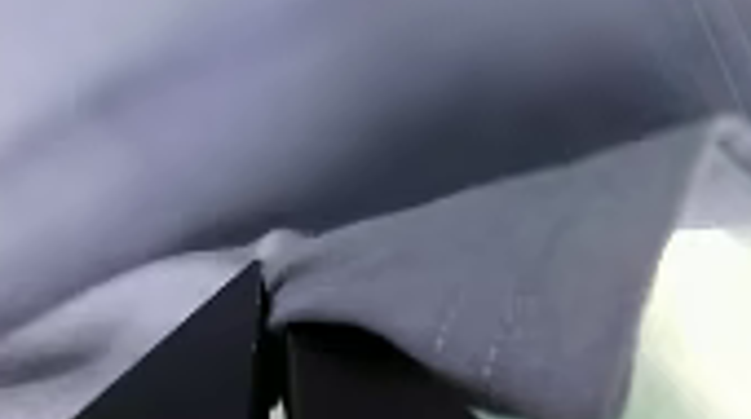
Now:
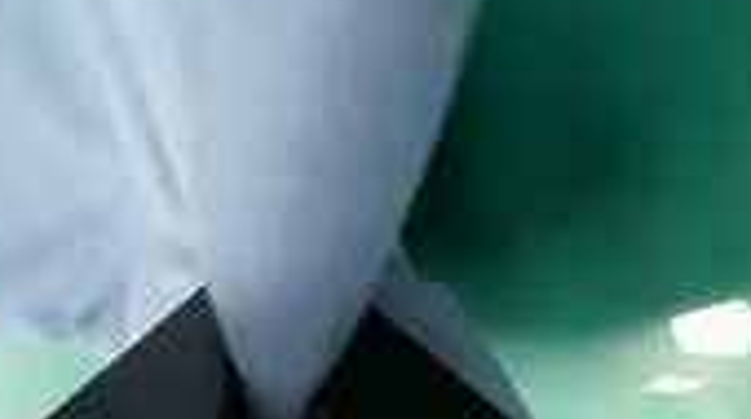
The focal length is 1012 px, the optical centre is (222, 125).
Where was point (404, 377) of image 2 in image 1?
on the gripper
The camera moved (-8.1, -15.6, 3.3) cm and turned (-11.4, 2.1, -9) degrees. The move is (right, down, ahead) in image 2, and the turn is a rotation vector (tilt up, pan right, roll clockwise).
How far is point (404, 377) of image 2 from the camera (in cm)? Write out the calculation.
In image 1: it moves with the camera, so can't triangulate
Depth by eye ~ 14.3 cm
